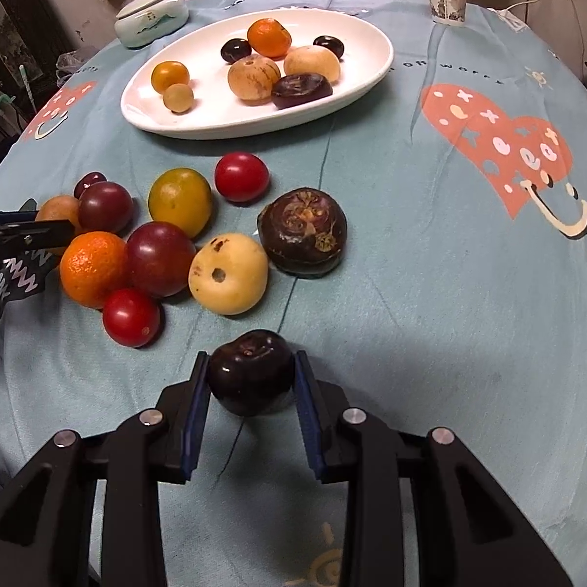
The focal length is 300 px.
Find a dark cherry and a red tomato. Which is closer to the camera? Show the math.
Dark cherry: pixel (248, 371), depth ~ 10.2 cm
Red tomato: pixel (239, 174), depth ~ 16.0 cm
Depths: 10.2 < 16.0
Closer: dark cherry
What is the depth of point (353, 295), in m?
0.141
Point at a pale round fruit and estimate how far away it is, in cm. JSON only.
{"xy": [305, 59], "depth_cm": 18.1}
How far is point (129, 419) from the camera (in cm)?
7.3
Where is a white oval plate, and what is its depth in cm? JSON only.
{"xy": [218, 114], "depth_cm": 21.4}
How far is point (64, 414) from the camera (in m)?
0.150
